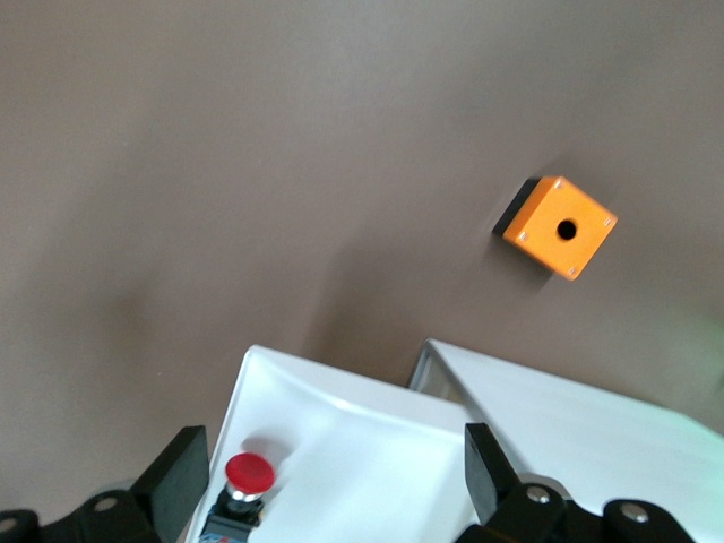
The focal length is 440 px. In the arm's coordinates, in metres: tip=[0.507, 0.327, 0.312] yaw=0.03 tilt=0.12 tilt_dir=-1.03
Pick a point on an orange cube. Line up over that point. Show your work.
Orange cube: pixel (559, 226)
Where the gripper would land: (334, 265)
Gap right in the picture ~ 0.222 m
Gap up in the picture ~ 0.043 m
Picture right, in the arm's axes = (cos(yaw), sin(yaw)) = (cos(0.03), sin(0.03)) = (1.000, 0.030)
Picture up, in the arm's axes = (-sin(yaw), cos(yaw)) = (-0.030, 1.000)
Move = gap right * picture right + gap up * picture up = 0.222 * (1.000, 0.030) + 0.043 * (-0.030, 1.000) = (0.221, 0.050) m
New position = tip + move = (0.507, 0.327) + (0.221, 0.050) = (0.728, 0.377) m
Distance to move = sqrt(0.221**2 + 0.050**2) = 0.227 m
Already lined up (within 0.02 m)? 0.227 >= 0.02, so no
